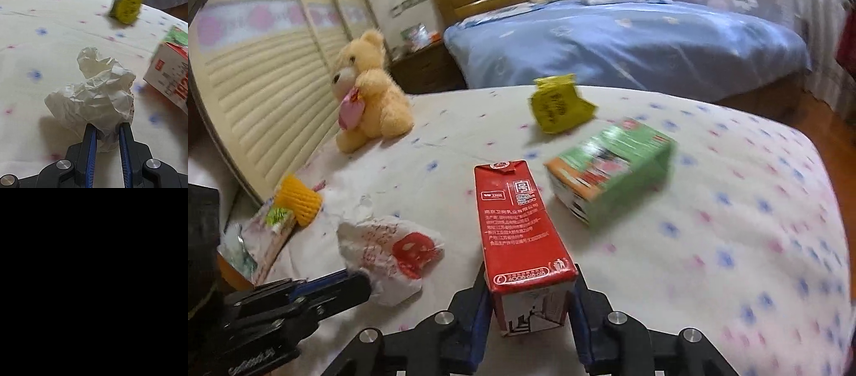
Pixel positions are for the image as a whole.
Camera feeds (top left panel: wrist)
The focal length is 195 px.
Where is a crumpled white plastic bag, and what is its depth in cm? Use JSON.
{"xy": [96, 98], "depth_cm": 12.2}
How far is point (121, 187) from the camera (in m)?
0.145
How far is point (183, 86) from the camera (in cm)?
19.5
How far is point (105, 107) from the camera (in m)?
0.121
